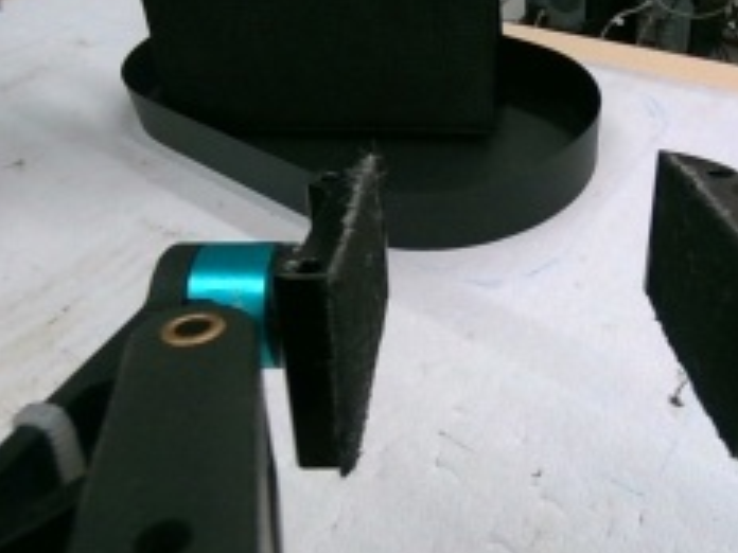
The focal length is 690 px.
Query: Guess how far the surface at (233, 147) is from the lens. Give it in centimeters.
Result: Looks like 33.7 centimeters.
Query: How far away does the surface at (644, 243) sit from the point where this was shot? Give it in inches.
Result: About 10.8 inches from the camera.
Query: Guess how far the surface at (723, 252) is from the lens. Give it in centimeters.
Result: Roughly 8.0 centimeters.
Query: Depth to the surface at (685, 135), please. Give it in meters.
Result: 0.330 meters.
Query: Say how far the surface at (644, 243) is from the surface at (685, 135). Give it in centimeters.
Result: Approximately 9.2 centimeters.
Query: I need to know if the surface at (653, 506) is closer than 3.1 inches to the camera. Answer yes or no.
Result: no
